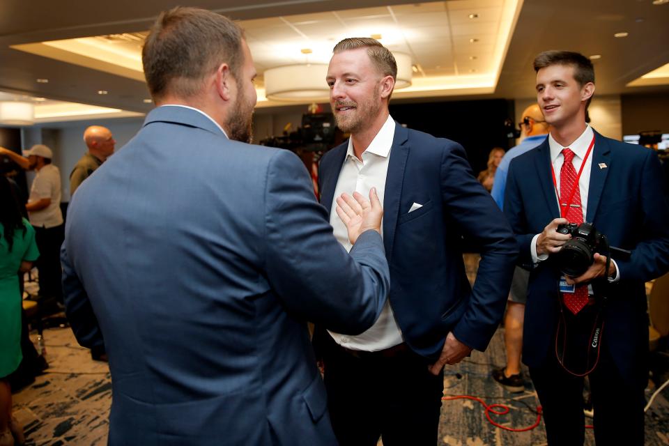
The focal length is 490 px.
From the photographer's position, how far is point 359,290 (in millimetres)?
926

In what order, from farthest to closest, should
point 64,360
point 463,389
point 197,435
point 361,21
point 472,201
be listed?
point 361,21 → point 64,360 → point 463,389 → point 472,201 → point 197,435

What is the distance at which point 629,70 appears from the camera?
8.17 meters

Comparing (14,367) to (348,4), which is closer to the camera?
(14,367)

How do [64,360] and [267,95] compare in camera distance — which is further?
[267,95]

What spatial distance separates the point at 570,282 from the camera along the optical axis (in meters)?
1.61

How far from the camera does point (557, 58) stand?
1734mm

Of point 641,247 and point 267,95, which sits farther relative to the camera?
point 267,95

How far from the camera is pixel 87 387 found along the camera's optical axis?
136 inches

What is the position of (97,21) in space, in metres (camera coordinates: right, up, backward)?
(-2.37, 2.01, -4.88)

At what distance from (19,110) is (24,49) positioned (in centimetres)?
540

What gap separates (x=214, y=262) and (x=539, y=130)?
2.99 meters

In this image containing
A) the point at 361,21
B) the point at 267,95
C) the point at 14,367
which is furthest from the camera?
the point at 267,95

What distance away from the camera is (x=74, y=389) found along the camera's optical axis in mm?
3432

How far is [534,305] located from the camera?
1746mm

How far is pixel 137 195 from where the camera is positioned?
868 millimetres

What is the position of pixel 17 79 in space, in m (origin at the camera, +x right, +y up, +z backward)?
(-4.95, 2.24, -7.59)

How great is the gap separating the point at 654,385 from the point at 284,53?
21.7ft

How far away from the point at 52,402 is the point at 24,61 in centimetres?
505

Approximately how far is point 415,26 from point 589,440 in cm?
539

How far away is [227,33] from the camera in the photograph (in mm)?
950

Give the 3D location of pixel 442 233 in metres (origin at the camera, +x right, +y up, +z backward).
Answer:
(0.33, -0.03, -1.49)

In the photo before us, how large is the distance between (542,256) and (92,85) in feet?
28.2
